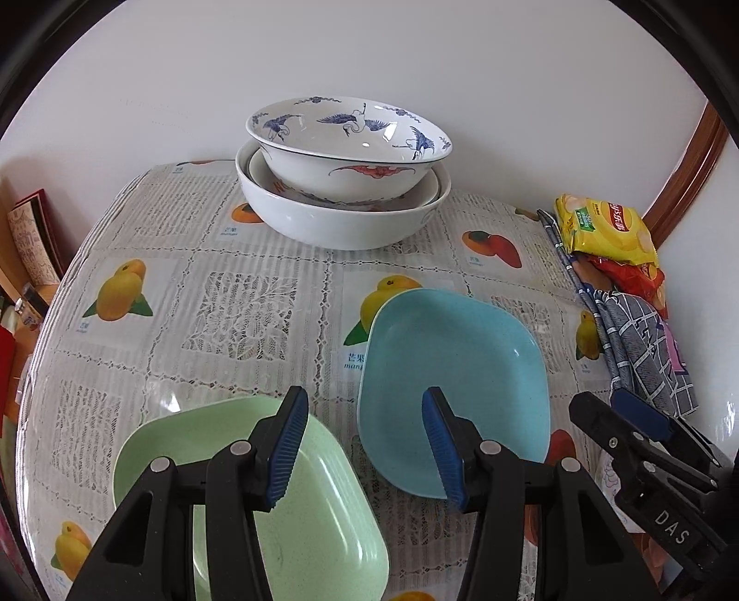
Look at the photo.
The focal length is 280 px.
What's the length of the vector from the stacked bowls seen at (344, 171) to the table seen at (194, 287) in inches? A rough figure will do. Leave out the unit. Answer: 6
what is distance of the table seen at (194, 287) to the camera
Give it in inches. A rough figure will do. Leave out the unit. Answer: 8
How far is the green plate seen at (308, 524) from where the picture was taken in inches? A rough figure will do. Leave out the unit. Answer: 5
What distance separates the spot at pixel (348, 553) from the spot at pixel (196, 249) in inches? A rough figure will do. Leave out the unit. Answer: 10
